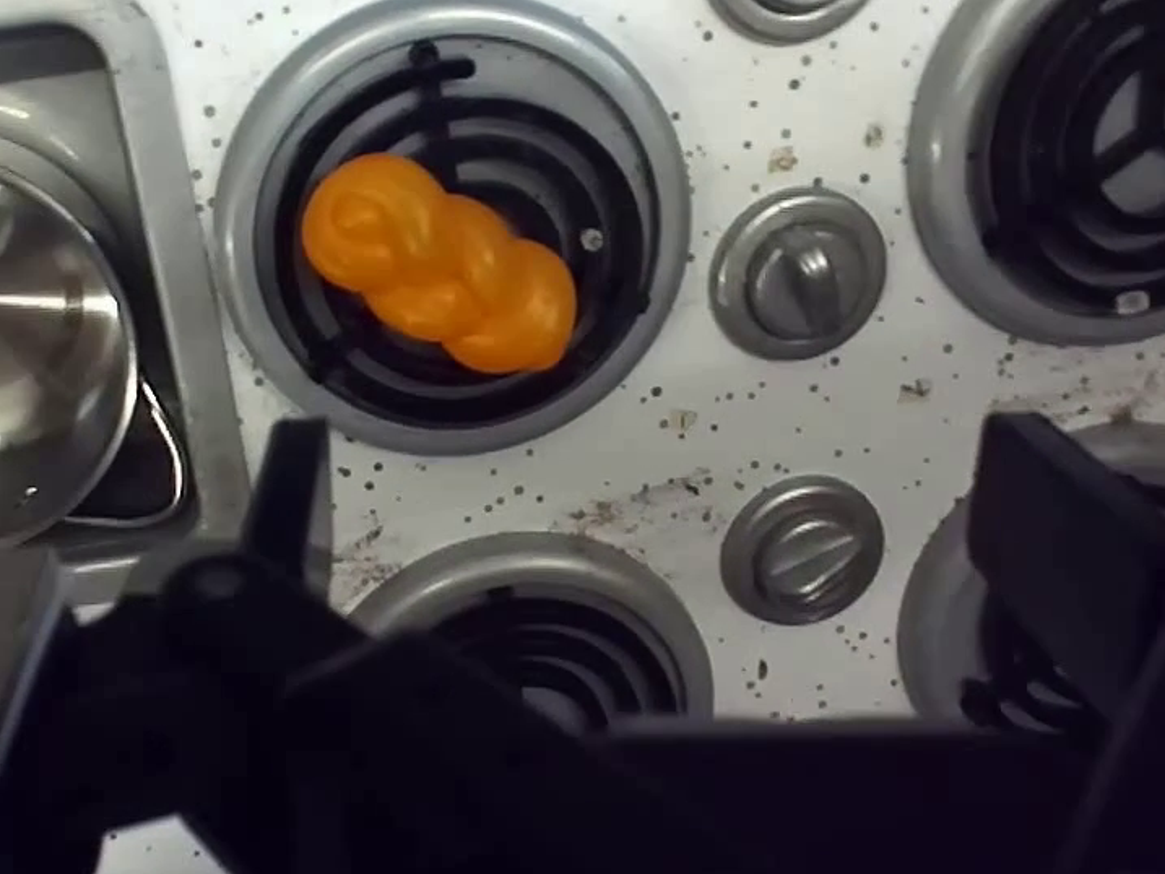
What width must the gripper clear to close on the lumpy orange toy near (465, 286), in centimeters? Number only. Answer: 4
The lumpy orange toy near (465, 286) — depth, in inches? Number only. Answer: 12
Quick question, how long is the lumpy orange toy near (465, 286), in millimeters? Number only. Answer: 79
